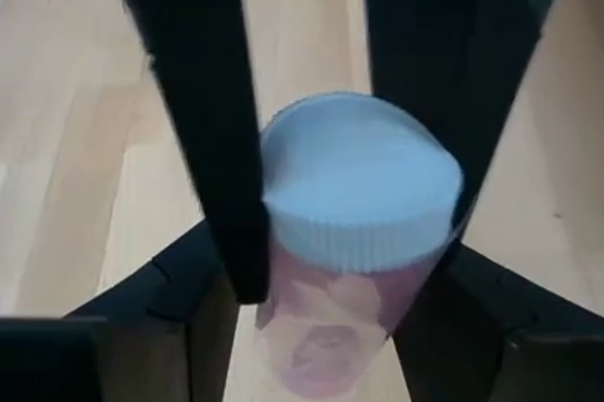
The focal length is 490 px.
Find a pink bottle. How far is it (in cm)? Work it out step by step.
Position in the image: (361, 185)
Edge pixels: (271, 243), (443, 249)
Size in pixels = sqrt((443 - 271)^2 + (249 - 243)^2) = 172 px
Actual size ≈ 2.2 cm
Depth = focal length * actual size / size in pixels = 490 * 2.2 / 172 = 6.3 cm
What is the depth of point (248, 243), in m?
0.07
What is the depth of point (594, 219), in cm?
23.1
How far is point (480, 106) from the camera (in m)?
0.07
